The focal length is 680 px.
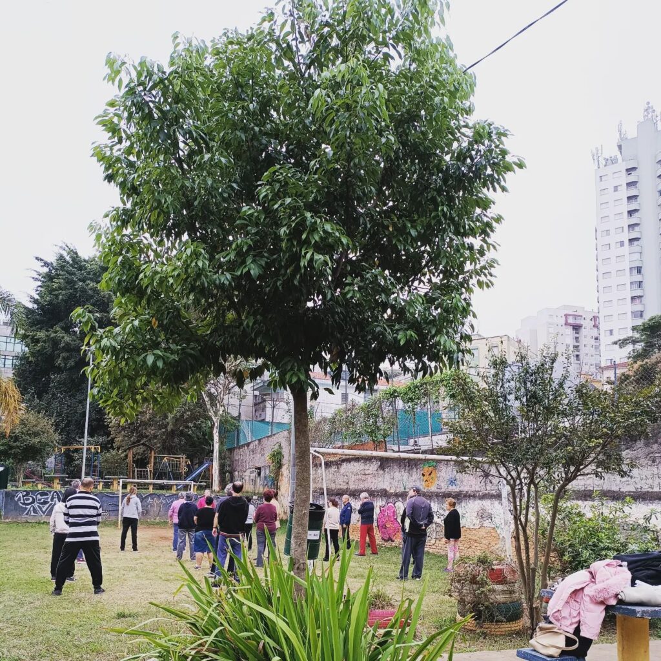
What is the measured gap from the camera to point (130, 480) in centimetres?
2533

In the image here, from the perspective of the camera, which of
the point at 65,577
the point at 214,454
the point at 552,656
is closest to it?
the point at 552,656

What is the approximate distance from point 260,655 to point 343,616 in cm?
50

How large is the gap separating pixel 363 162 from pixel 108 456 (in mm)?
35482

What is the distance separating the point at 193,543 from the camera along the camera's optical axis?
46.0ft

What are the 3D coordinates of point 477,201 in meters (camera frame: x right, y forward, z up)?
(1.59, 7.37, 1.40)

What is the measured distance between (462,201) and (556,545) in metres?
6.03

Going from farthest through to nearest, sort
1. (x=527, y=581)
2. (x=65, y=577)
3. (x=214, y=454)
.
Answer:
(x=214, y=454) → (x=65, y=577) → (x=527, y=581)

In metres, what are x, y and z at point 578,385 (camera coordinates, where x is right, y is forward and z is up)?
(2.90, 7.94, -0.64)

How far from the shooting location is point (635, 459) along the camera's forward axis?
12141 millimetres

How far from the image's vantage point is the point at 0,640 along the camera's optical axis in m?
7.50

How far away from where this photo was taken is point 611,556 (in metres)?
9.75

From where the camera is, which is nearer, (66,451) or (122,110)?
(122,110)

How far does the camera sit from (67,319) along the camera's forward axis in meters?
40.8

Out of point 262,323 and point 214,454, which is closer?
point 262,323

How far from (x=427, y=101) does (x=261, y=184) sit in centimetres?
189

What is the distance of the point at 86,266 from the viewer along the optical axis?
4181 cm

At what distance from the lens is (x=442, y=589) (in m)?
12.0

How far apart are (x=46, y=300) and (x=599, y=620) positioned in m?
40.2

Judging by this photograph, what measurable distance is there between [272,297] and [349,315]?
78 cm

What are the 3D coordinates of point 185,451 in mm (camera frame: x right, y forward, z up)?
(-8547, 40094, -7139)

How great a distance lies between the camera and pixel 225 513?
1148 centimetres
